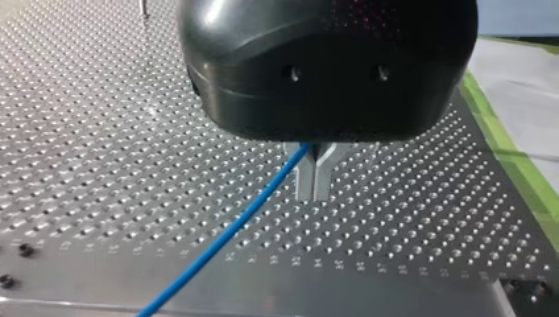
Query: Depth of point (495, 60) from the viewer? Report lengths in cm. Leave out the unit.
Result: 80.2
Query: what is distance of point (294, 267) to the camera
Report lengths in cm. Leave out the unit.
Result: 35.7
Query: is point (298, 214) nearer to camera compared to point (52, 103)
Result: yep
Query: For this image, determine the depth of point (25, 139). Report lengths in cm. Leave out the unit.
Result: 43.7
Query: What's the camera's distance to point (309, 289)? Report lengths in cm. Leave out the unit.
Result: 34.1
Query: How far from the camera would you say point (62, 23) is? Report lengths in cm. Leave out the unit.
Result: 65.6
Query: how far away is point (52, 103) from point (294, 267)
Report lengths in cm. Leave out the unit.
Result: 36.3
